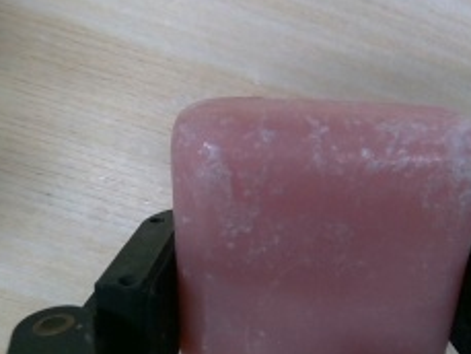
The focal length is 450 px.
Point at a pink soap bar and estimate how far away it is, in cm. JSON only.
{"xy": [330, 188], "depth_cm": 6.9}
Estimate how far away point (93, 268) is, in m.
0.134
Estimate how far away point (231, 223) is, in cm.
7.2
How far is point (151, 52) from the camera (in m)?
0.116
